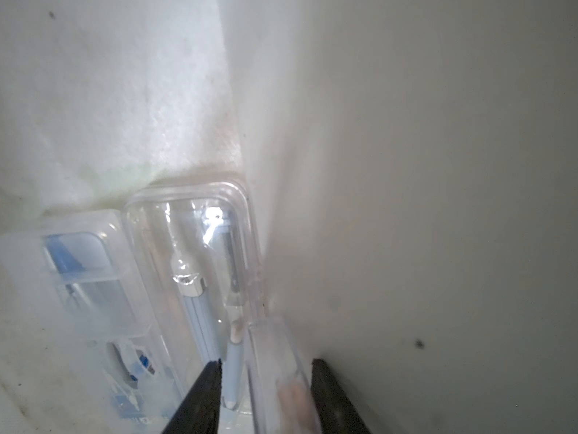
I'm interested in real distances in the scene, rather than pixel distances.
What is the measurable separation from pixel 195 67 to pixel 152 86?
1.4 cm

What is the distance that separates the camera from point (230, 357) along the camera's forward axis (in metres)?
0.11

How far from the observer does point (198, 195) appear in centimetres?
8.1

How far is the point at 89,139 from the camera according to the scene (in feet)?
0.25

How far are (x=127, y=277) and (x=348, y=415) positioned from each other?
0.302 ft

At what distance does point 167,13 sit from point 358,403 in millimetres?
142

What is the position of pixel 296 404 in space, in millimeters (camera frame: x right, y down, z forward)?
(2, 55, 76)

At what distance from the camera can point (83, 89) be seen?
69 millimetres

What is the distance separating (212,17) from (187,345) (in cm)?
11.8

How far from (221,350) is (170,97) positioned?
0.323ft

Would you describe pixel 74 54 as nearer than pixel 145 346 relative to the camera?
Yes

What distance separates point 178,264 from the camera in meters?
0.09

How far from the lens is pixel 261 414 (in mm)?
74

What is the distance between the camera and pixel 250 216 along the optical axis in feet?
0.28

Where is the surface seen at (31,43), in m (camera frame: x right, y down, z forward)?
(-0.072, -0.045, 0.063)

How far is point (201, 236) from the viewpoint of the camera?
0.09 meters

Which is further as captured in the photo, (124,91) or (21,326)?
(21,326)

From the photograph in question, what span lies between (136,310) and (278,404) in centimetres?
7.2

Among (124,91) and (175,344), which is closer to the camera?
(124,91)

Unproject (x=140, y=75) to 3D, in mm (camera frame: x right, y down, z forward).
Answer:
(-43, -37, 67)

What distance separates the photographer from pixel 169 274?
0.10 m
